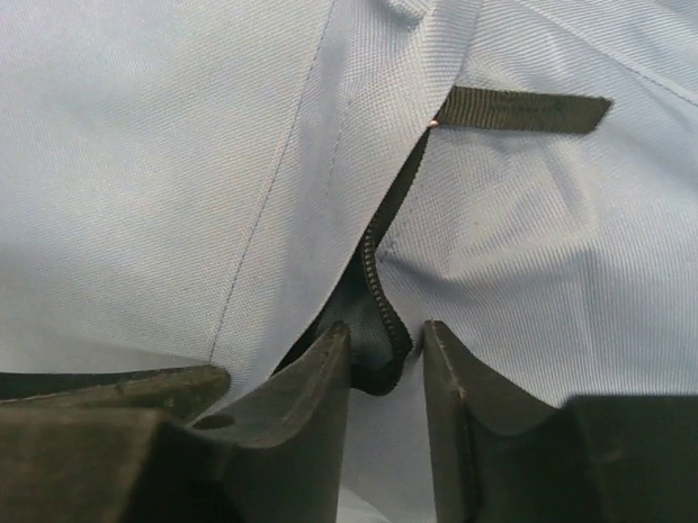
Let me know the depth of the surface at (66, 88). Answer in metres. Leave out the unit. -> 0.189
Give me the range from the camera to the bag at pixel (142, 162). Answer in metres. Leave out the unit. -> 0.188
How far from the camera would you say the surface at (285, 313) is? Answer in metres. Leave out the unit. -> 0.189
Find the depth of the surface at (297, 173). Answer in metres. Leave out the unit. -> 0.178
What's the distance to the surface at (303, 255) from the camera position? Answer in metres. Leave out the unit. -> 0.183
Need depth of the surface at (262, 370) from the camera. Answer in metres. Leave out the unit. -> 0.197
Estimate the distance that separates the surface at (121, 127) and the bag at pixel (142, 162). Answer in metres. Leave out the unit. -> 0.015
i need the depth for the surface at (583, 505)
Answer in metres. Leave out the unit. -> 0.033
